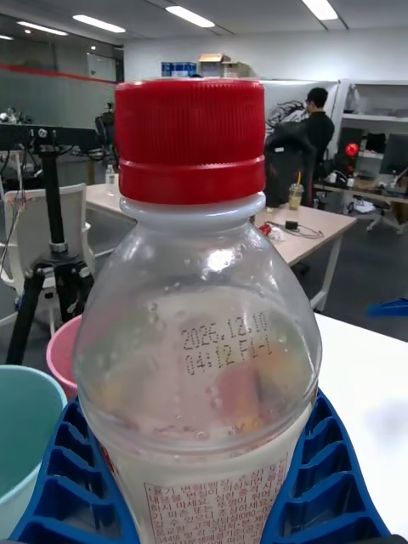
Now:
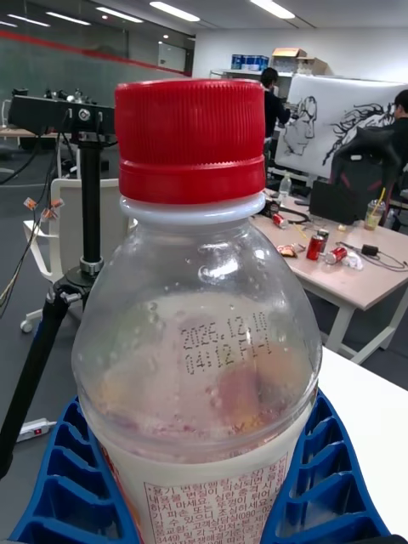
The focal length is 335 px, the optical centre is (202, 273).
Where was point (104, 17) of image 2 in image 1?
[27, 31]
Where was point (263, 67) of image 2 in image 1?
[192, 73]
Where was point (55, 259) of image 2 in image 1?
[15, 266]
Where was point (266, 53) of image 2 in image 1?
[193, 60]
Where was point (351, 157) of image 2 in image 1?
[275, 150]
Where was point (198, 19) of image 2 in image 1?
[124, 30]
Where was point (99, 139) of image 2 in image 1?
[55, 150]
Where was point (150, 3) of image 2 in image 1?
[74, 17]
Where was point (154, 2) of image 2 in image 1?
[77, 16]
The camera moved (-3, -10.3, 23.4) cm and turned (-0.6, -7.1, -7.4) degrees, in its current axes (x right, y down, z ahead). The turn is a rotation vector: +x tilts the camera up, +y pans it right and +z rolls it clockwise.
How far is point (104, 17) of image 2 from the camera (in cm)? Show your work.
In image 1: (27, 31)
Lens distortion: small
Corrected for the turn = (27, 31) rotated by (0.6, 7.1, 7.4) degrees = (106, 20)
Parallax in y = 20 - 17 = 3 px, too small to triangulate
Depth ~ 633.9 cm
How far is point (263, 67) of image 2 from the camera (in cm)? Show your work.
In image 1: (192, 73)
Lens distortion: small
Corrected for the turn = (192, 73) rotated by (0.6, 7.1, 7.4) degrees = (260, 70)
Parallax in x = 260 - 263 = -3 px, too small to triangulate
Depth ~ 626.1 cm
